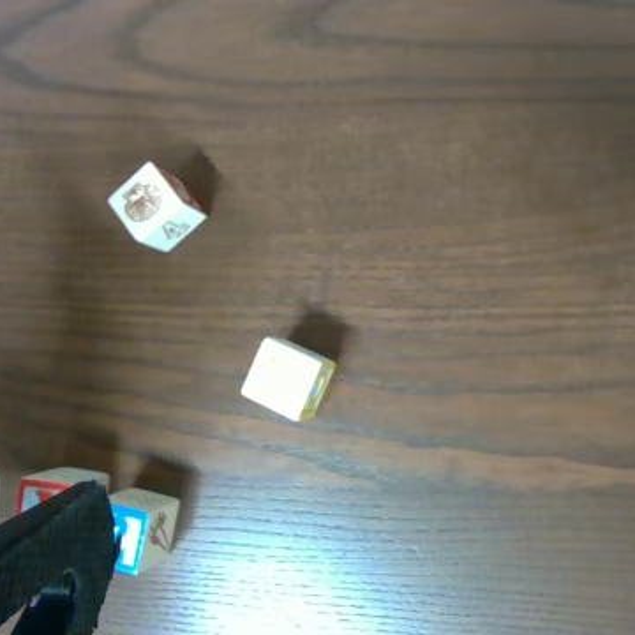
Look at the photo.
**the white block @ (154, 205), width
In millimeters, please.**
approx. 35 millimeters

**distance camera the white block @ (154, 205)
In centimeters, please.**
approx. 28.3 centimeters

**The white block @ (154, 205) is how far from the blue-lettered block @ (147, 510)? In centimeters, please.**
approx. 14.8 centimeters

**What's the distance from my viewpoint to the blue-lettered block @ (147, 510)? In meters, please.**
approx. 0.269 meters

